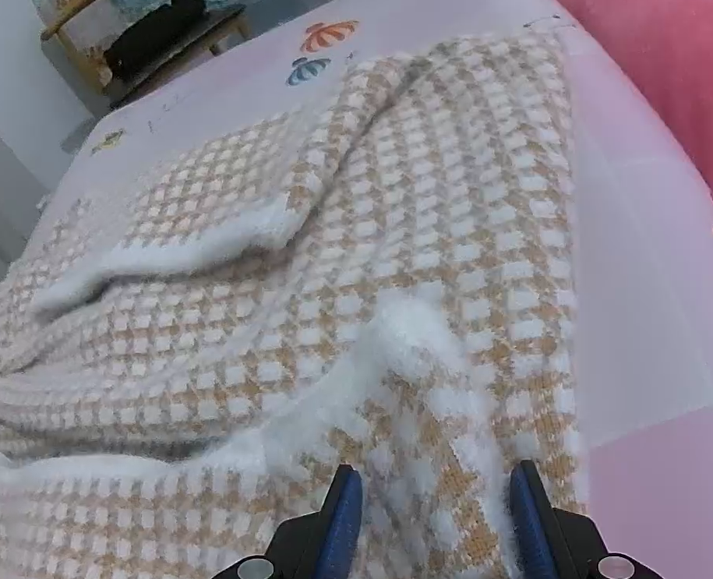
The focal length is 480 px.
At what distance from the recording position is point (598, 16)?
25.0cm

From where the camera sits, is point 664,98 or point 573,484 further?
point 664,98

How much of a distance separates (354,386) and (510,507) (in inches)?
2.04

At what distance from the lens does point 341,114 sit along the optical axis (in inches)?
7.92

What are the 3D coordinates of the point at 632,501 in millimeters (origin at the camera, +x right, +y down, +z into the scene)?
(72, 55, 102)

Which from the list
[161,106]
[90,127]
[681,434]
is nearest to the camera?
[681,434]

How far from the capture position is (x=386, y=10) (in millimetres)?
394

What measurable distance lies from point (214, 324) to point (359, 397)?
0.090m

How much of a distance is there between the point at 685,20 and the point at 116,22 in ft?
5.831

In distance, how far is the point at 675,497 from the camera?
0.319 feet

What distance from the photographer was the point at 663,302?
12.8cm

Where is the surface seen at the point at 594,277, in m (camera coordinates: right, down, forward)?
(0.077, -0.006, 0.143)

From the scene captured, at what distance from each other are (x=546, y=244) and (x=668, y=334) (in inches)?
1.87

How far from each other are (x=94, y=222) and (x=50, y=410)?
14.1 cm

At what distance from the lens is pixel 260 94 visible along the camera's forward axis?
38.6 centimetres

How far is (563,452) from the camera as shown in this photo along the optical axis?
0.103 metres

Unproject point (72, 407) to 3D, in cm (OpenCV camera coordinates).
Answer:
(-12.8, 4.5, 18.0)

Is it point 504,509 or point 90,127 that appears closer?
point 504,509

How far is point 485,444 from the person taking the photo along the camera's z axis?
0.104m

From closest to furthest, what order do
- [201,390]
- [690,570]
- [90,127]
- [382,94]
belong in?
[690,570] < [201,390] < [382,94] < [90,127]

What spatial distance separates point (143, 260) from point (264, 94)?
0.744 ft

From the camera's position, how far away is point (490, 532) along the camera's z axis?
0.090 meters
